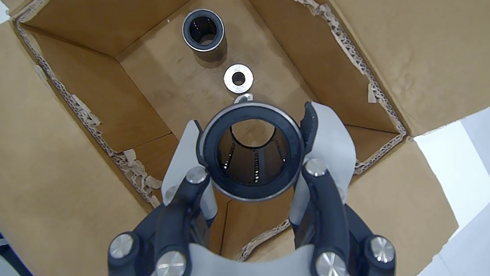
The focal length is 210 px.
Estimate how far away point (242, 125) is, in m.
0.33
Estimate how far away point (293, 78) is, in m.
0.33
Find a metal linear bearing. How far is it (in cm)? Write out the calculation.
Position in the image: (214, 154)
Edge pixels: (225, 108), (281, 194)
Apparent span = sqrt((281 - 225)**2 + (194 - 108)**2) = 103 px
Real span ~ 4.9 cm
Depth = focal length * real span / apparent span = 210 * 4.9 / 103 = 10.0 cm
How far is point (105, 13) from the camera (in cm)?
22.9
